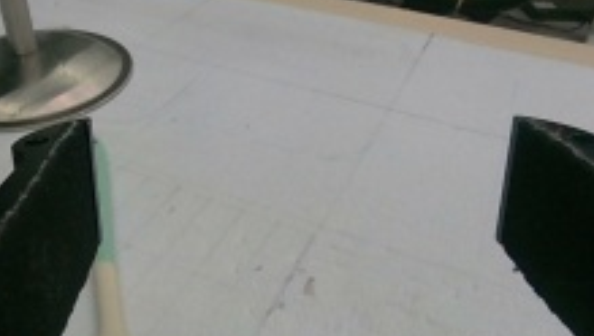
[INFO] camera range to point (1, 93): 37.1cm
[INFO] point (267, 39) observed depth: 46.8cm
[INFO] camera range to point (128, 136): 35.1cm
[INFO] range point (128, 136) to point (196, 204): 7.7cm
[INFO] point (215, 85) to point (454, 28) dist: 22.0cm
